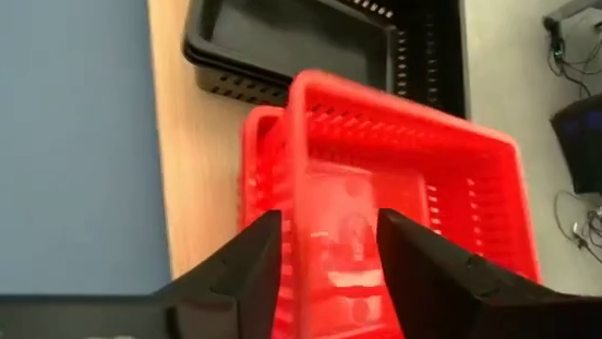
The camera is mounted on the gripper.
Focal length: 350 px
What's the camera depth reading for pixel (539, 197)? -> 182.2 cm
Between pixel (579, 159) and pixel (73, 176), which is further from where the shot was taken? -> Pixel (579, 159)
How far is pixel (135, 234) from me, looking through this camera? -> 22.2 cm
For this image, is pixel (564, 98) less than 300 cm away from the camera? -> Yes
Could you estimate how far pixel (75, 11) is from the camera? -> 22.8 cm
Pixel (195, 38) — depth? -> 16.1 cm
